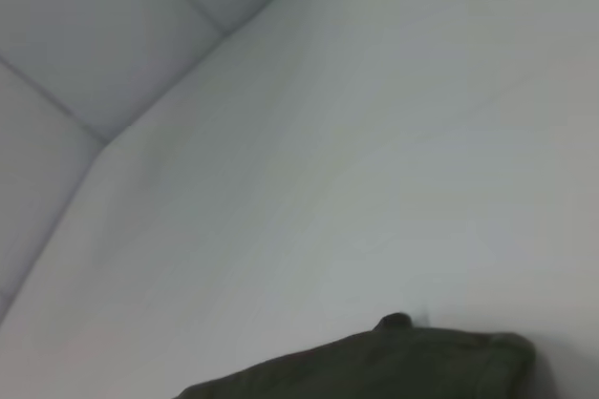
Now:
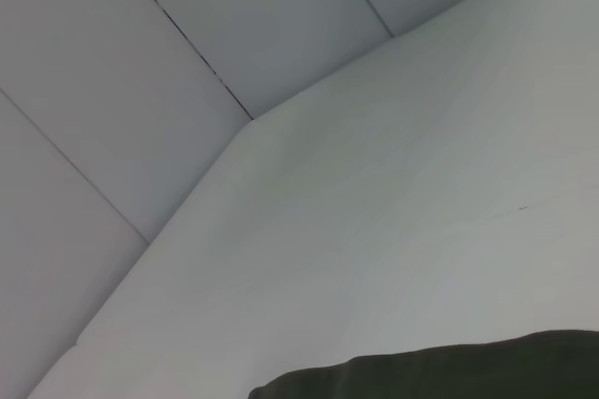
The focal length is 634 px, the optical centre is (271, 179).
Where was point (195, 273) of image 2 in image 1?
[63, 320]
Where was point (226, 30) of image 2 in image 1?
[57, 57]
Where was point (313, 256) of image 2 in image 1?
[176, 275]
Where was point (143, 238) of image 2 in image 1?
[4, 296]
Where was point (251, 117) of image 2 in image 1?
[105, 141]
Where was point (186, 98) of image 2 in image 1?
[28, 135]
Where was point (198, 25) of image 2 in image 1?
[26, 57]
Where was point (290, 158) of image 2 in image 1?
[146, 176]
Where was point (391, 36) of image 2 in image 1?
[227, 33]
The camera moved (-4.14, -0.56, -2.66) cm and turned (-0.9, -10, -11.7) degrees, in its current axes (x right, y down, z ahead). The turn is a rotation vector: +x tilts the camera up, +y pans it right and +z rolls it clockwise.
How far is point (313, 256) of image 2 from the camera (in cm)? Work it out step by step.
Same point in image 1: (176, 275)
Lens distortion: small
Corrected for the turn = (176, 275) rotated by (0.9, 10, 11.7) degrees = (271, 254)
Shift in x = 271 - 313 = -42 px
Pixels from centre = 271 - 271 = 0 px
Depth = (focal length * move right - pixels from centre * move ahead) / shift = (634 * (-4.14) - 0 * (-2.66)) / (-42) = (-2624.76 - 0) / (-42) = -2624.76 / (-42) = 62.5 cm
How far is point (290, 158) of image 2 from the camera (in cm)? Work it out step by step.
Same point in image 1: (146, 176)
Lens distortion: small
Corrected for the turn = (146, 176) rotated by (0.9, 10, 11.7) degrees = (262, 153)
Shift in x = 262 - 290 = -28 px
Pixels from centre = 262 - 271 = -9 px
Depth = (focal length * move right - pixels from centre * move ahead) / shift = (634 * (-4.14) - (-9) * (-2.66)) / (-28) = (-2624.76 - 23.94) / (-28) = -2648.7 / (-28) = 94.6 cm
